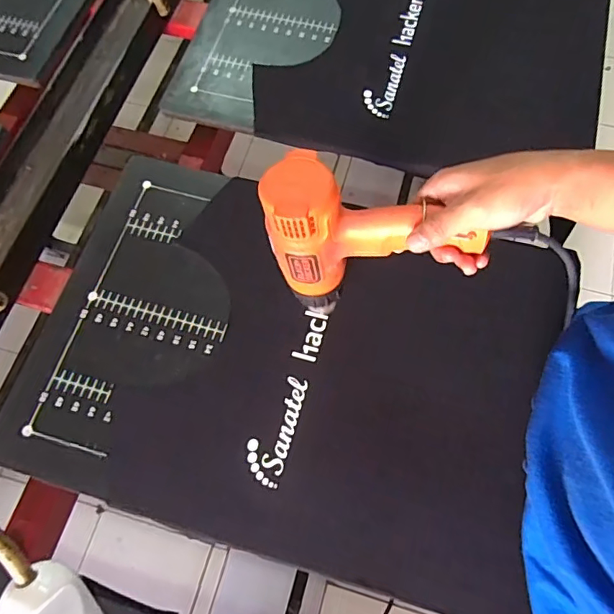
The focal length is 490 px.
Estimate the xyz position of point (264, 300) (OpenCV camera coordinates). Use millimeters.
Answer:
(-48, -9, 594)

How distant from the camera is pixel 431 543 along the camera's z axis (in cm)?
51.7

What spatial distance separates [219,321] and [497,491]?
35.7 cm

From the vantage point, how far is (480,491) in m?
0.527

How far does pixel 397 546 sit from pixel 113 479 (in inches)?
11.81

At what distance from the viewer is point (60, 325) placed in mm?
620

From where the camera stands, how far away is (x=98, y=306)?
2.046ft

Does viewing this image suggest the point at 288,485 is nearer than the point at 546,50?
Yes

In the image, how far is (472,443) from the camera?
1.778 ft

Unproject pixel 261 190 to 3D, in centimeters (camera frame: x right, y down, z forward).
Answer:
(-3.5, -9.3, 38.5)

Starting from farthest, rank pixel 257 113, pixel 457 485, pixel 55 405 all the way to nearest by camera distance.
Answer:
pixel 257 113 → pixel 55 405 → pixel 457 485

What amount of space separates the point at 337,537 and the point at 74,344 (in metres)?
0.367

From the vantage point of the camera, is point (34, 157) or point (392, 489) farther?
point (34, 157)

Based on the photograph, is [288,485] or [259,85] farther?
[259,85]

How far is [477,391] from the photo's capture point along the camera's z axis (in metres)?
0.560

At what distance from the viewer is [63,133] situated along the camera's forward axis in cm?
71.8

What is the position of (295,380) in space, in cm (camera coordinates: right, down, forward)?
(-1.0, 8.1, 57.1)

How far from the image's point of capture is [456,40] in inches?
28.88

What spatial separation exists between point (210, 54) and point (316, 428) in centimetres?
56.1

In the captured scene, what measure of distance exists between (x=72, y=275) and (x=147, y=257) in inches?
3.65

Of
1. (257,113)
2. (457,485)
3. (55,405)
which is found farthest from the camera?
(257,113)

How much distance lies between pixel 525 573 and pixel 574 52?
727mm

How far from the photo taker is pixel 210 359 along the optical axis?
589 millimetres
